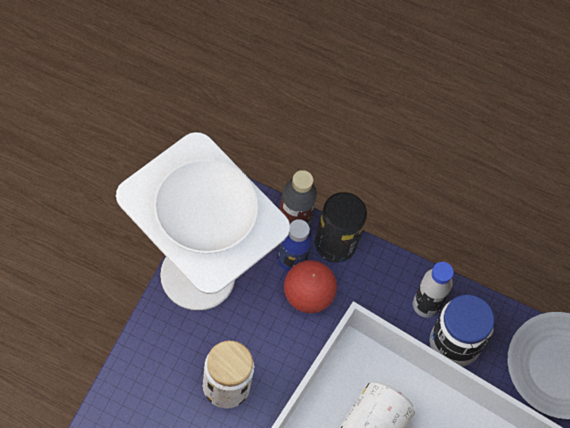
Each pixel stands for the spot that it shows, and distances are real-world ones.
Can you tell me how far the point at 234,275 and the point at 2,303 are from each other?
1.124m

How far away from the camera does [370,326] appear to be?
6.730 ft

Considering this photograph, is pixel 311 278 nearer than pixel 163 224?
No

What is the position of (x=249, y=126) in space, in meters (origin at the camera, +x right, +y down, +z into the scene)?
(-0.079, -0.196, 3.079)

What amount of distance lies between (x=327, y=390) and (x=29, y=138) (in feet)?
4.039

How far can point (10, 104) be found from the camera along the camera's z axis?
10.004 ft

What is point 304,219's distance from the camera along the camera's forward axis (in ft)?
6.904

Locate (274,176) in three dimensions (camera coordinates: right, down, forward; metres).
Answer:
(-0.023, -0.083, 3.031)

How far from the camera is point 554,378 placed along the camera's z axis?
82.03 inches

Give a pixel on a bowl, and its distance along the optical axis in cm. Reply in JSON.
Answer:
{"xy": [206, 206], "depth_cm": 189.3}

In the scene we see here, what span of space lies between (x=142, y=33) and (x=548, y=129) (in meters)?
0.954

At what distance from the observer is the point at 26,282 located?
113.17 inches

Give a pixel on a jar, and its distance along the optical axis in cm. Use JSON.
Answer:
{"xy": [463, 329], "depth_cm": 198.9}

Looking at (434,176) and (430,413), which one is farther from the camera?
(434,176)

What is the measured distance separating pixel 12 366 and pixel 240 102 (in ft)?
2.572

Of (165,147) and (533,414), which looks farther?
(165,147)

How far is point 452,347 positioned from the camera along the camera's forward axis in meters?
2.012

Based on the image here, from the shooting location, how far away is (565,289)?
2.976 metres

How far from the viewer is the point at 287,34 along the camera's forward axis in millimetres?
3191
